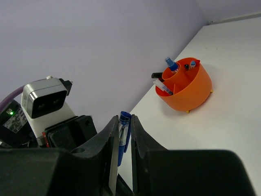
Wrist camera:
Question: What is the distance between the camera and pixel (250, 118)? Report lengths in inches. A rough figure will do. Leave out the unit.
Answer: 13

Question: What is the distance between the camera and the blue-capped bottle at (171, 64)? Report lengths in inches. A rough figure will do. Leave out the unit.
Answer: 17

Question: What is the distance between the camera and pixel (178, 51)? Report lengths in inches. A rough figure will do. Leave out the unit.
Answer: 29

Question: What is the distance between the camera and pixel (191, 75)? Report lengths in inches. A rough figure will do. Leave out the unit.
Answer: 17

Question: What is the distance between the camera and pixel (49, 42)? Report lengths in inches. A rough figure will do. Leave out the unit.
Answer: 22

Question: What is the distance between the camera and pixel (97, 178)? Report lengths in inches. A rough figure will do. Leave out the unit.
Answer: 2

